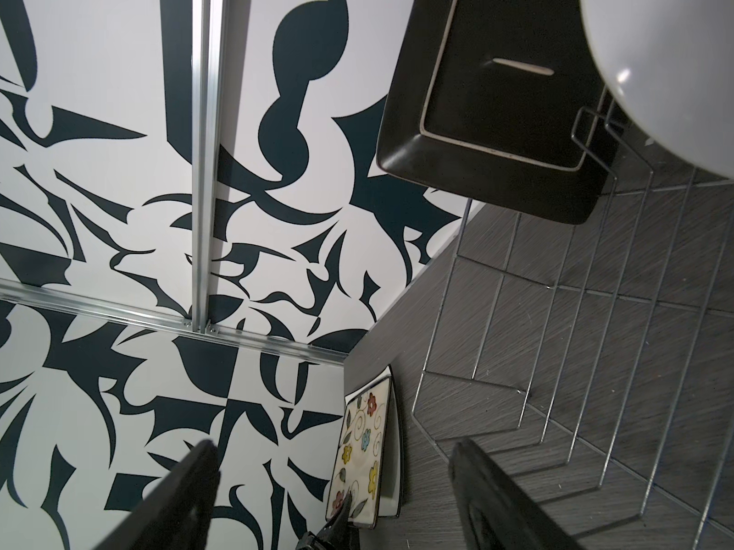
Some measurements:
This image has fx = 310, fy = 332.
Between the spot at (35,502) and the spot at (157,338), the nearer to the camera turns out to be the spot at (35,502).
The image puts the spot at (654,39) at a depth of 156 mm.
From the camera's viewpoint, the closer of the spot at (219,440) and the spot at (554,382) is the spot at (554,382).
